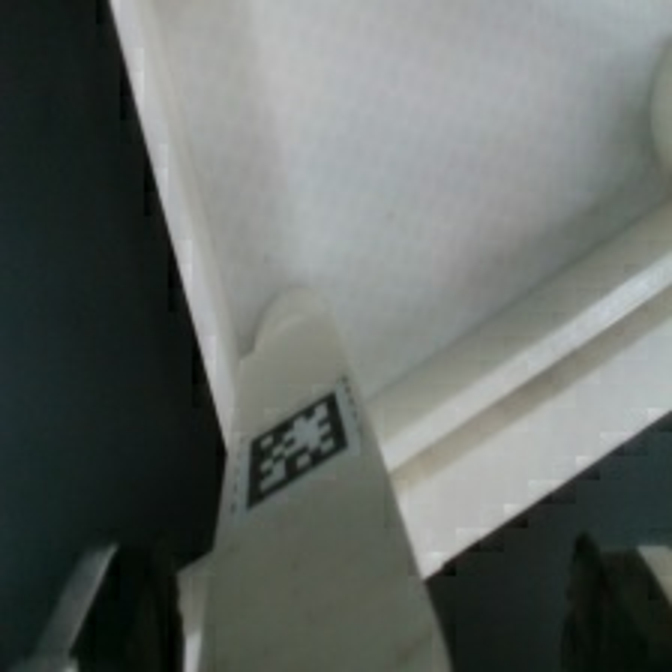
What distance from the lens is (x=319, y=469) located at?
0.080 m

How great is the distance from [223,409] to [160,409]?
40mm

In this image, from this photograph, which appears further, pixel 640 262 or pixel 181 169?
pixel 640 262

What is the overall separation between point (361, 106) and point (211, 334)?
0.070 meters

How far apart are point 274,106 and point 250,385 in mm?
72

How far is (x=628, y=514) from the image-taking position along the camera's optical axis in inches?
8.36

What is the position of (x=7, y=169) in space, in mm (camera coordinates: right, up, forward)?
(-112, 30, 159)

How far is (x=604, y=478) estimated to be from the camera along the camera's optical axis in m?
0.207

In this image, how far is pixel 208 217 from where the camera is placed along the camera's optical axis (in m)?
0.168

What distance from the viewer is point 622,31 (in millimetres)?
178

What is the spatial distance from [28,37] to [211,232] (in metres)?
0.067

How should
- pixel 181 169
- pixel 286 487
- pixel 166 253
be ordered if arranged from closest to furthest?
pixel 286 487
pixel 181 169
pixel 166 253

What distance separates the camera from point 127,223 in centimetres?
16.6

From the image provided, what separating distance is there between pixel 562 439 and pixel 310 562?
0.419 feet

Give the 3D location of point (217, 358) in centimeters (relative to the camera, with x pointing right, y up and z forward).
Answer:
(-3.9, -0.5, 14.8)

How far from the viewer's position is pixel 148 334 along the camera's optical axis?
0.173m

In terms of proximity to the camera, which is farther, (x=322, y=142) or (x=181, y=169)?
(x=322, y=142)

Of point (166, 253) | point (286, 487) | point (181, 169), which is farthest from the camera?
point (166, 253)

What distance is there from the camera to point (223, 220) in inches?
6.65

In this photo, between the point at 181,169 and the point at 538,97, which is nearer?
the point at 181,169

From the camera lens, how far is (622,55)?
7.08 inches

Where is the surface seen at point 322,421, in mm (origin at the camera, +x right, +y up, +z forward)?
(-4, -10, 91)

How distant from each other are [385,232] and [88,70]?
0.106 m
